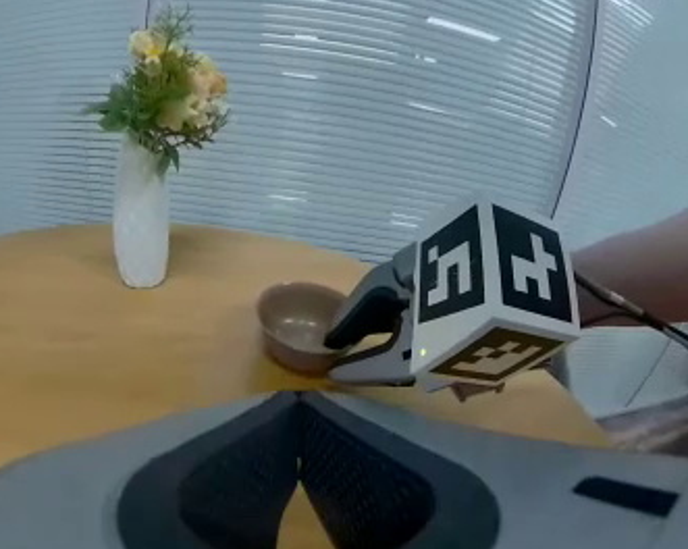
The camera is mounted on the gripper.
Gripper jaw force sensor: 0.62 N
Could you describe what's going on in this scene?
A gripper with a cube of black-and-white square markers on it is reaching from the right to a brownish bowl on a wooden table. A white vase of yellow and peach flowers with greenery stands to the left, and closed blinds fill the background. The dark jaws of another gripper, the one carrying the camera, show at the bottom.

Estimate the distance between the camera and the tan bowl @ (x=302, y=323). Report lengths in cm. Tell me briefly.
Close to 35.3 centimetres.

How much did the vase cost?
The photo can't show what the vase cost, so I can't tell.

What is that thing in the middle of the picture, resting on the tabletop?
It's a round brownish bowl.

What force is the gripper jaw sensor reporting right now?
It reads 0.62 N.

